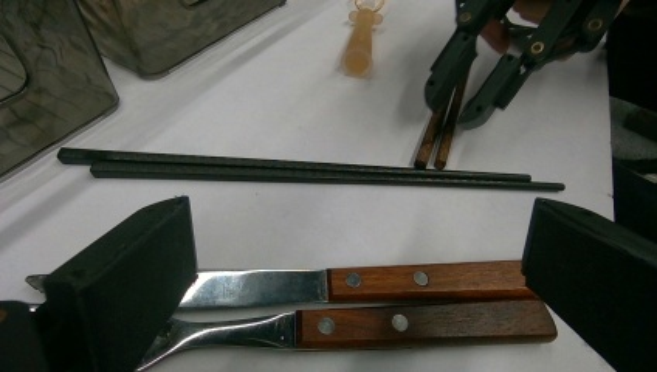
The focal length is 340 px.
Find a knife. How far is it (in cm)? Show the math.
Location: (491, 279)
Opposite edges: (356, 267), (357, 301)
Apparent span = sqrt((357 - 356)**2 + (301 - 267)**2) = 34 px
Physical span ~ 1.3 cm
Distance from the camera = focal length * physical span / apparent span = 340 * 1.3 / 34 = 13.0 cm
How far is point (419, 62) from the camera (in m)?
0.251
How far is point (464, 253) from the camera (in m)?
0.153
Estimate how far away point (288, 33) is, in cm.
25.5
